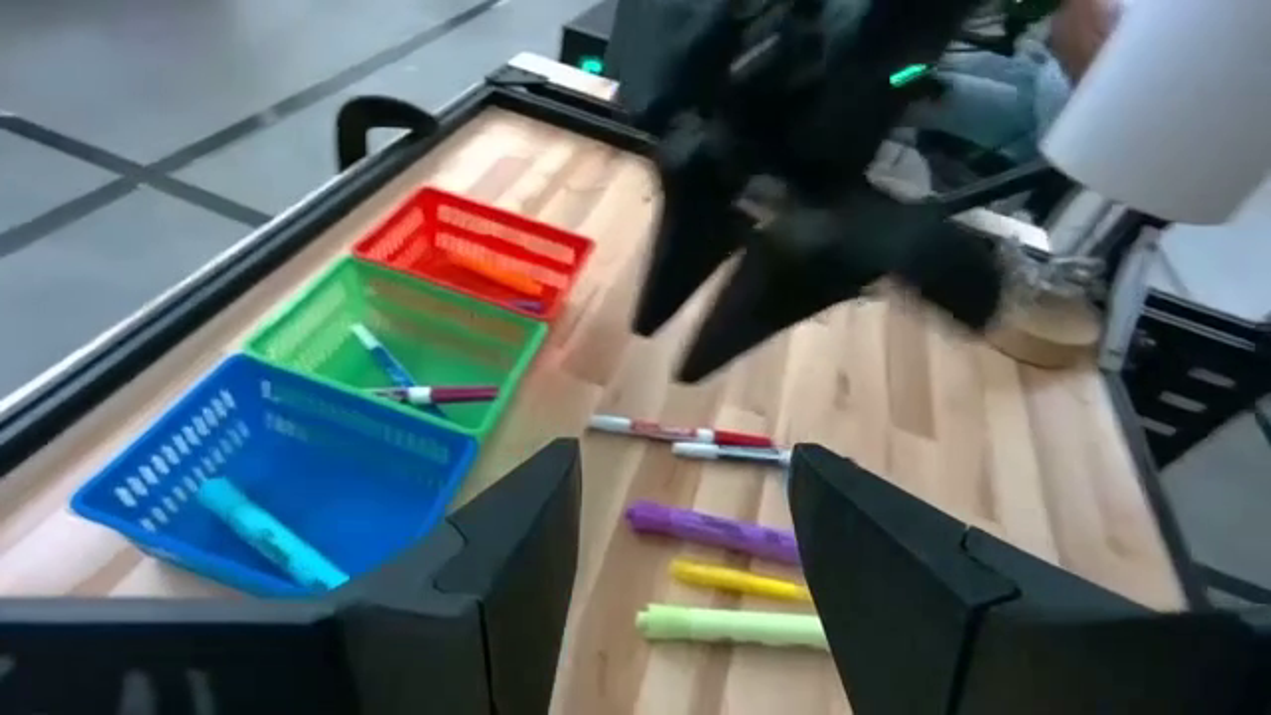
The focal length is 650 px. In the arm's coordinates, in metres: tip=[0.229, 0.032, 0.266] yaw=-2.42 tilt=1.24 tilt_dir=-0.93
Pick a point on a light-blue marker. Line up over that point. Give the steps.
Light-blue marker: at (249, 533)
Where the gripper would land: below the image
Offset right in the image ≈ -0.168 m
Offset up in the image ≈ 0.130 m
Image right, in the arm's axes = (cos(yaw), sin(yaw)) = (cos(-2.42), sin(-2.42)) = (-0.751, -0.661)
Image up, in the arm's axes = (-sin(yaw), cos(yaw)) = (0.661, -0.751)
Move = offset right × image right + offset up × image up = -0.168 × (-0.751, -0.661) + 0.130 × (0.661, -0.751) = (0.212, 0.013) m
Goal = tip + move = (0.229, 0.032) + (0.212, 0.013) = (0.441, 0.045) m
Distance to move = √(0.212² + 0.013²) = 0.212 m
Already lined up (within 0.02 m)? 0.212 ≥ 0.02, so no
